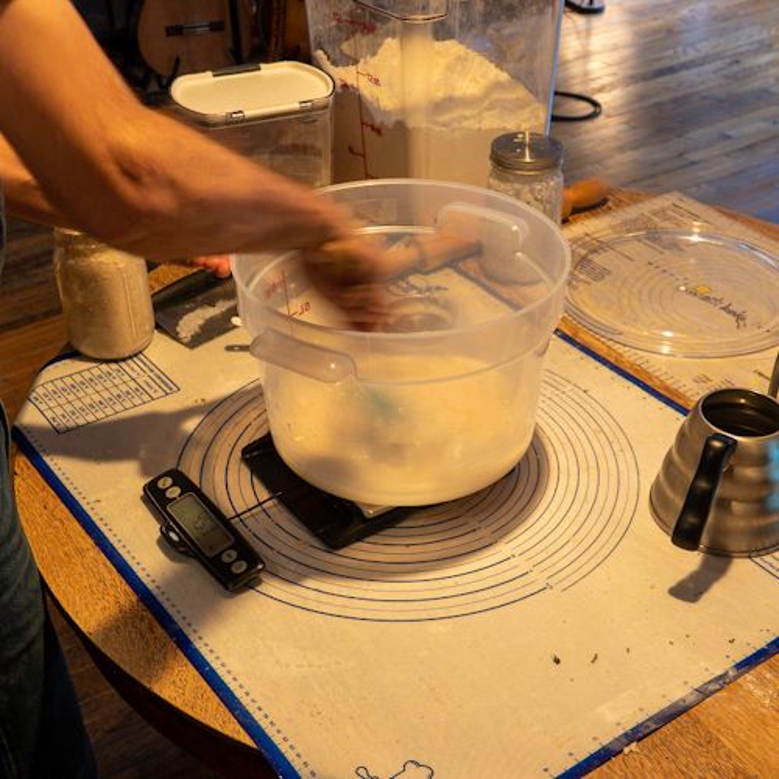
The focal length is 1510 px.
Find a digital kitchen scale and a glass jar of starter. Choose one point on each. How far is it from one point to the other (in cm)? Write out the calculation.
Digital kitchen scale: at (317, 502), depth ≈ 138.6 cm
Glass jar of starter: at (103, 296), depth ≈ 155.8 cm
Difference in the image plane ≈ 30.4 cm
Depth difference = 155.8 - 138.6 = 17.2 cm
Total distance = √(difference in the image plane² + depth difference²) = √(30.4² + 17.2²) = 34.9 cm
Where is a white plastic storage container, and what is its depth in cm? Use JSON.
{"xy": [265, 114], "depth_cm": 172.3}
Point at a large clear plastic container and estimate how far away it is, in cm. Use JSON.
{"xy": [421, 354], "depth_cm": 125.9}
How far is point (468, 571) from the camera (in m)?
1.332
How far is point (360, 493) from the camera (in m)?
1.339
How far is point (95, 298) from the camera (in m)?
1.560
